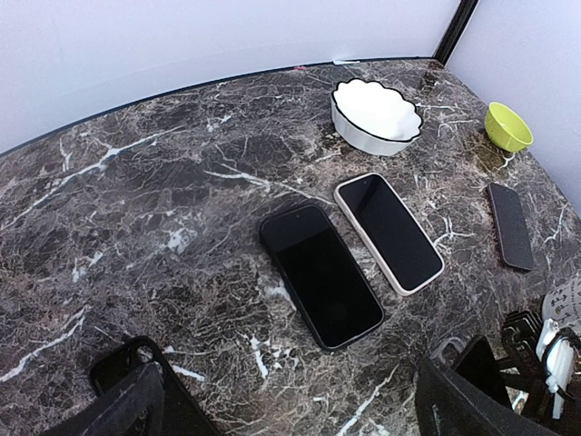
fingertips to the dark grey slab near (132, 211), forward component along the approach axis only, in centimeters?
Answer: 23.1 cm.
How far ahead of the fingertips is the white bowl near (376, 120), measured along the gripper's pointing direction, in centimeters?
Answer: 40.7 cm.
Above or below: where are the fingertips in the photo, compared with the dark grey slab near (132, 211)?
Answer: Below.
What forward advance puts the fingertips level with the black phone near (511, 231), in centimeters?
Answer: 28.0 cm.
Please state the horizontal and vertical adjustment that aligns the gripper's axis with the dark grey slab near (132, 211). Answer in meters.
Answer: 0.171 m left and 0.034 m down.
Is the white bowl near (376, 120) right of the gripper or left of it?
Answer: Right.
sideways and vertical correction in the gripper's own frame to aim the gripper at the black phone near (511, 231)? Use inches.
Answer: 13.3 in right and 3.3 in down.
